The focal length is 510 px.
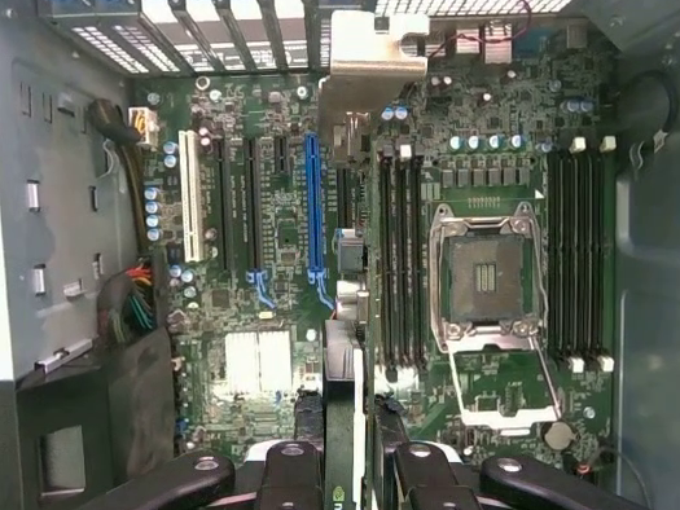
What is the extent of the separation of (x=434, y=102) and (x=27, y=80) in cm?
23.7

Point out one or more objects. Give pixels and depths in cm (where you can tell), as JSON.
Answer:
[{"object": "gpu", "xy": [345, 391]}, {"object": "empty silver processor socket", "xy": [486, 276], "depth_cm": 35.4}, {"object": "motherboard", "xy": [479, 183], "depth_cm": 34.7}]

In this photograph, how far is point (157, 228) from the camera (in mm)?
340

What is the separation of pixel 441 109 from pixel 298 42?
11.1 cm

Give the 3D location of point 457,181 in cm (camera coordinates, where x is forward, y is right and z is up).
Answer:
(34.7, 7.9, 4.9)

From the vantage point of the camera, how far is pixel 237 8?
23.6 centimetres

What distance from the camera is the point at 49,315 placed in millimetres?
233

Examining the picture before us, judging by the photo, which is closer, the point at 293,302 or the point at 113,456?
the point at 113,456

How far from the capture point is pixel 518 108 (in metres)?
0.35

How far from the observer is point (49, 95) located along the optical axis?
0.24 metres

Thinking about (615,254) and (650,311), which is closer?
(650,311)

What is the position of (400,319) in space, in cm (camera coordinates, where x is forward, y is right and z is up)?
(35.2, 4.2, -4.4)

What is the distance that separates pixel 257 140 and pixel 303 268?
0.302ft

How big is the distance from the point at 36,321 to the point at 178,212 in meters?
0.14

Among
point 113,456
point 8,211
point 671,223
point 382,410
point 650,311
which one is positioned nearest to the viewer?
point 382,410

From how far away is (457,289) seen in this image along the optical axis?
35.3cm

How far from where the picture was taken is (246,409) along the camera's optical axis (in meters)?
0.36

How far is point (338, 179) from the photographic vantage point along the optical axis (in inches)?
13.54
